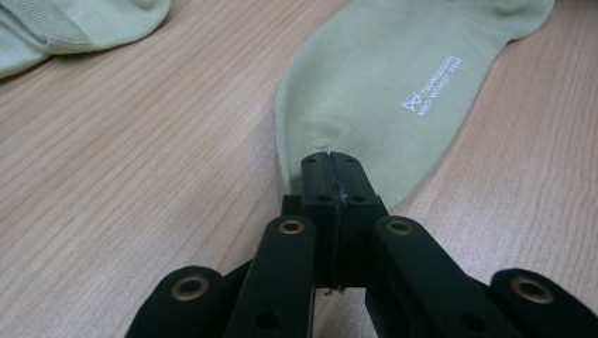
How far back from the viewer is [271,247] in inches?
2.48

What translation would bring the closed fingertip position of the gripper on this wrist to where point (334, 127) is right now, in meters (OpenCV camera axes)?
(0.004, -0.023, 0.001)

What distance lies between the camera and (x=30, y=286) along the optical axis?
9.8 centimetres

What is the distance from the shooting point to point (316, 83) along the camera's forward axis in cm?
12.8

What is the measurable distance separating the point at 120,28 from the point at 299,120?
0.110 metres

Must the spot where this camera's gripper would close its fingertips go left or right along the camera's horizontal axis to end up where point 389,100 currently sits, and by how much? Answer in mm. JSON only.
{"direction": "right", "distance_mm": 27}

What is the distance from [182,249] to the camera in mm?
104

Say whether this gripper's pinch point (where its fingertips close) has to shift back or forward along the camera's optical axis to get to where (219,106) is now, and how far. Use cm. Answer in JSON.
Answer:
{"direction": "forward", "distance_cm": 2.1}

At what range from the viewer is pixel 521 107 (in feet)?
0.449

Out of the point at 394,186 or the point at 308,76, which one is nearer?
the point at 394,186

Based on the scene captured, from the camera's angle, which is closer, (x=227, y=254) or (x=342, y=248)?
(x=342, y=248)

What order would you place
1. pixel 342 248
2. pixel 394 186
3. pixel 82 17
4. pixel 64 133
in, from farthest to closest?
pixel 82 17
pixel 64 133
pixel 394 186
pixel 342 248

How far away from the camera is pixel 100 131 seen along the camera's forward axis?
0.128 m

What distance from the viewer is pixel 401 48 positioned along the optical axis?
0.146 m

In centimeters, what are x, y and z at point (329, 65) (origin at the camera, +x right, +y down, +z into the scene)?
(1.3, -4.6, 13.4)

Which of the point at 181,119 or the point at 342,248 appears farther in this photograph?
the point at 181,119

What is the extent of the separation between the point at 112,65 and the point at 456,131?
16.0 cm

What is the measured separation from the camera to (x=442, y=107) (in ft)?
0.407

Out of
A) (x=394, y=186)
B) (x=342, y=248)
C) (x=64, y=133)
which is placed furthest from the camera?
(x=64, y=133)

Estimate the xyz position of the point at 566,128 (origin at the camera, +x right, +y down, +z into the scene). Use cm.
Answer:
(11.5, -1.8, 13.1)

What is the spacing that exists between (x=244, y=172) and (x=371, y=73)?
70 millimetres

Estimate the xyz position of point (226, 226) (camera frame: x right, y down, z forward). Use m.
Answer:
(-0.026, 0.020, 0.108)

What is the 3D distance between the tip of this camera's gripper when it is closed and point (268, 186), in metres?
0.021

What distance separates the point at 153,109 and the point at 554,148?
0.171 m

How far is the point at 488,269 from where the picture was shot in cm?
10.2

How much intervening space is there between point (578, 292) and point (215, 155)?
0.440 ft

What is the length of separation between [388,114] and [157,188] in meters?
0.093
